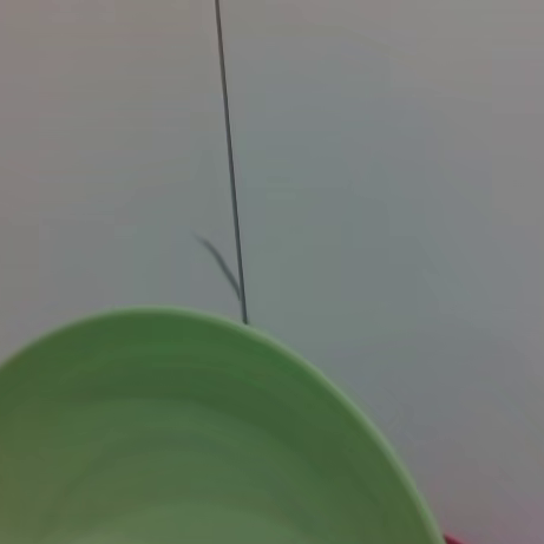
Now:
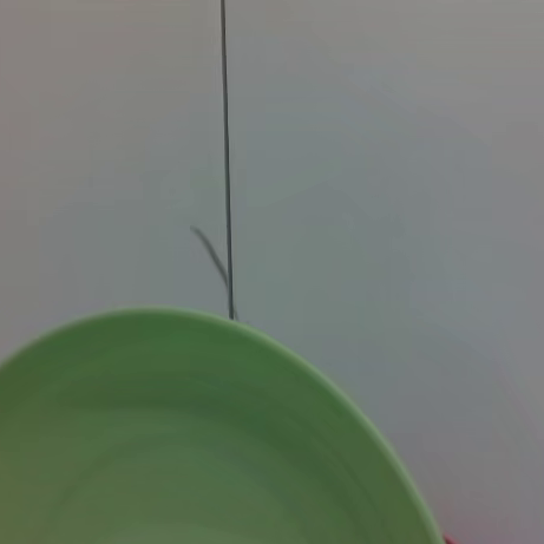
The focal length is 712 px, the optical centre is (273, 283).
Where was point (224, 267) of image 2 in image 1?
[234, 274]
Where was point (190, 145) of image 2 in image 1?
[191, 150]
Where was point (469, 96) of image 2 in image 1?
[475, 76]
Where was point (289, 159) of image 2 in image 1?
[292, 158]
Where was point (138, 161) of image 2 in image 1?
[140, 170]
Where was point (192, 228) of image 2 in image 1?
[199, 236]
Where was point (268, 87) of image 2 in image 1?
[266, 84]
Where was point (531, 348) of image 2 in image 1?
out of view
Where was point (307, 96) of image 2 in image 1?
[306, 89]
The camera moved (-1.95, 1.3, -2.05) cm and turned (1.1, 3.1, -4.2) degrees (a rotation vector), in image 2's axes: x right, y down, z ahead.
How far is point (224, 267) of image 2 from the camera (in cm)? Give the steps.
In image 1: (234, 274)
Lens distortion: small
Corrected for the turn = (234, 274) rotated by (-1.1, -3.1, 4.2) degrees = (196, 283)
Disparity in x = 196 - 224 = -28 px
Pixels from centre = 196 - 273 = -77 px
Depth = (focal length · move right - pixels from centre · move ahead) / disparity = (712 · (-1.95) - (-77) · (-2.05)) / (-28) = (-1388.4 - 157.85) / (-28) = -1546.25 / (-28) = 55.2 cm
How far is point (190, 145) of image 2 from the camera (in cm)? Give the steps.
In image 1: (191, 150)
Lens distortion: small
Corrected for the turn = (191, 150) rotated by (-1.1, -3.1, 4.2) degrees = (162, 156)
Disparity in x = 162 - 190 = -28 px
Pixels from centre = 162 - 273 = -111 px
Depth = (focal length · move right - pixels from centre · move ahead) / disparity = (712 · (-1.95) - (-111) · (-2.05)) / (-28) = (-1388.4 - 227.55) / (-28) = -1615.95 / (-28) = 57.7 cm
